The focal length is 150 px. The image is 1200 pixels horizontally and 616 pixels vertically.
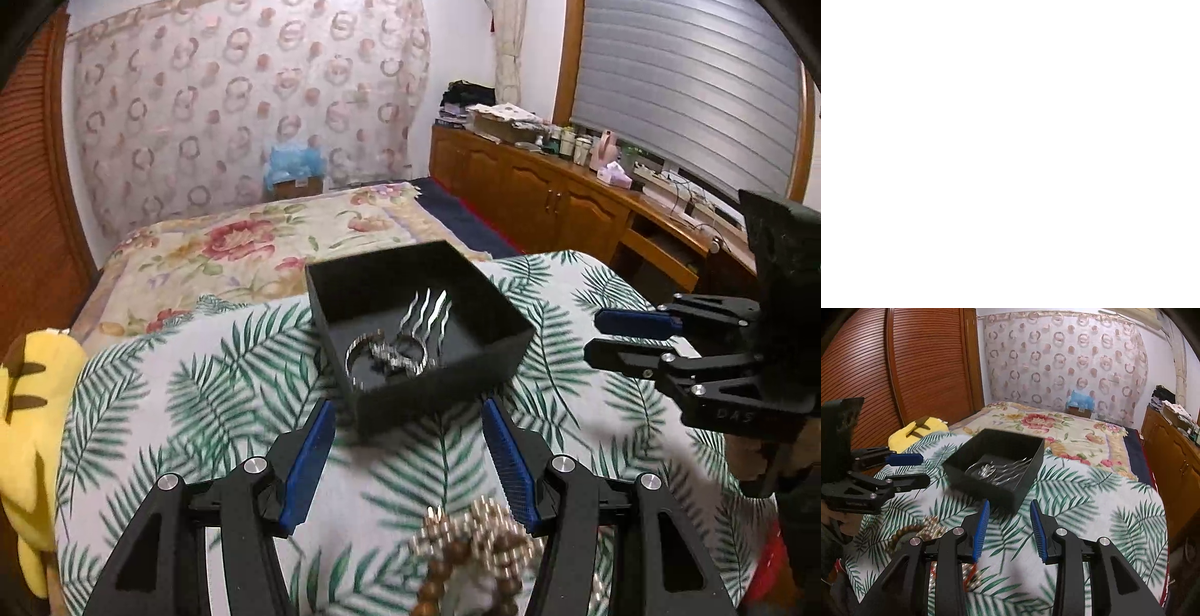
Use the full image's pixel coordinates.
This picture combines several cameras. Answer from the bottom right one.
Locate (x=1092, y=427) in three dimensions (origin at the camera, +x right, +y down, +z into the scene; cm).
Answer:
(66.4, -32.1, 100.5)

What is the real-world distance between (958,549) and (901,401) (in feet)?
3.254

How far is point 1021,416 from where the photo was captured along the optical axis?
1.190m

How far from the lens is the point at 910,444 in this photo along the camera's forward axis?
0.565 m

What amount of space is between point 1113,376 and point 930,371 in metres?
1.968

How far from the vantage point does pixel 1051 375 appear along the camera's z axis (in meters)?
1.607

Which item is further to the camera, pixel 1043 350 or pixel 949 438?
pixel 1043 350

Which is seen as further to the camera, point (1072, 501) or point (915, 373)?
point (915, 373)

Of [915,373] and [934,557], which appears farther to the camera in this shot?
[915,373]

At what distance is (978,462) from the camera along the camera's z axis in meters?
0.290

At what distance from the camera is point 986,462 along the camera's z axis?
0.290 meters

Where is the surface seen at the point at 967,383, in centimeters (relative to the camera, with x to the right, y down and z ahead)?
(-39.4, -78.0, 114.4)

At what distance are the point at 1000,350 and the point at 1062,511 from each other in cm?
225.7

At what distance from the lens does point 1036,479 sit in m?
0.250

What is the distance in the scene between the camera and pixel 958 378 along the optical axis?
40.47 inches

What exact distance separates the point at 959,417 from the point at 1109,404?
1807mm

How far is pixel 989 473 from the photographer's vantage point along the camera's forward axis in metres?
0.255
